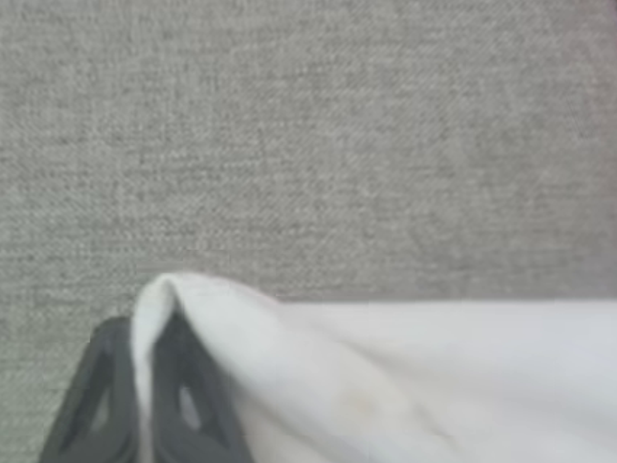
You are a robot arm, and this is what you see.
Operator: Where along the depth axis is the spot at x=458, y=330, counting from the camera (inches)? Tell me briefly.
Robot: 3.9 inches, roughly.
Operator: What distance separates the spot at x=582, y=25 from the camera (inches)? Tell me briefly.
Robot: Close to 5.6 inches.
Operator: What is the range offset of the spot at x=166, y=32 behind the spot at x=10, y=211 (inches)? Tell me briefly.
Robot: Around 0.8 inches deeper.
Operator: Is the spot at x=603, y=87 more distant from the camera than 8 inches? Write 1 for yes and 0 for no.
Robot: 0
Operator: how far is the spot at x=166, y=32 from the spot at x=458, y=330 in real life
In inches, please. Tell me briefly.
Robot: roughly 3.0 inches
